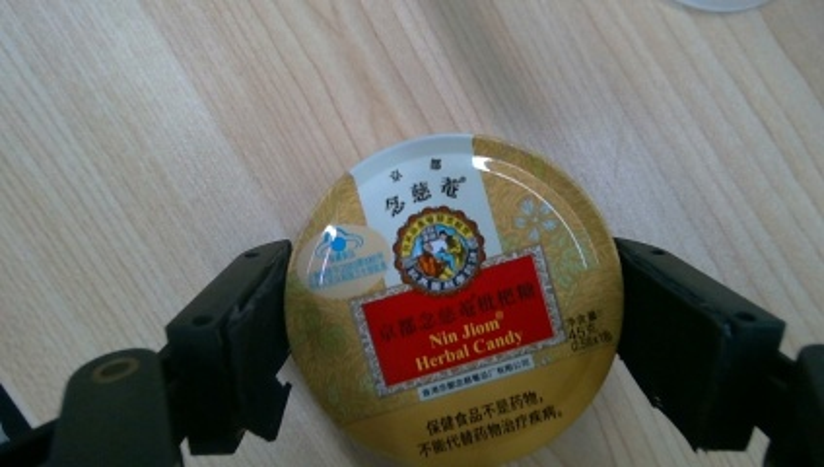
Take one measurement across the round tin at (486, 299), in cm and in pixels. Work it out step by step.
Actual span ≈ 6.2 cm
Edge pixels: (286, 299), (620, 299)
Span in the image = 620 - 286 = 334 px
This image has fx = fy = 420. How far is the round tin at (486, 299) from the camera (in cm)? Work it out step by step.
Depth = focal length * actual span / span in the image = 420 * 6.2 / 334 = 7.8 cm
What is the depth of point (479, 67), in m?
0.106
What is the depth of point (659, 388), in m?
0.076
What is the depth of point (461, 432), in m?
0.077
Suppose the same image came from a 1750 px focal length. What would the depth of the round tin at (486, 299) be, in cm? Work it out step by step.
Depth = focal length * actual span / span in the image = 1750 * 6.2 / 334 = 32.5 cm
